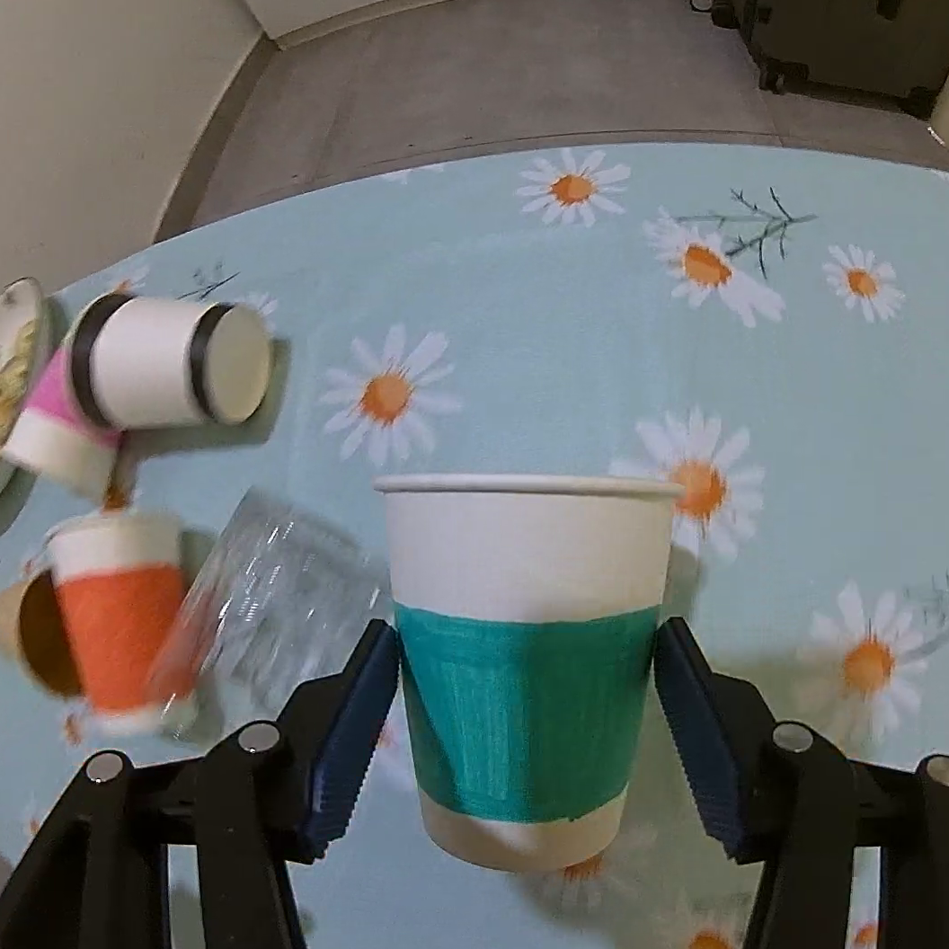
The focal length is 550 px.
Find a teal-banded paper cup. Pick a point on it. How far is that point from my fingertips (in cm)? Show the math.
Where the fingertips would meet: at (526, 648), depth ≈ 12.9 cm
Teal-banded paper cup: at (526, 582), depth ≈ 10.0 cm
Ahead = object depth - fingertip depth = 10.0 - 12.9 = -2.9 cm
Right of the fingertips ≈ 0.0 cm
Down from the fingertips ≈ -2.1 cm
Distance = sqrt(ahead^2 + right^2 + down^2) = sqrt((-2.9)^2 + 0.0^2 + (-2.1)^2) = 3.6 cm
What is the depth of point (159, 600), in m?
0.197
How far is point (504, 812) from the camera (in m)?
0.106
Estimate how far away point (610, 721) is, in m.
0.109
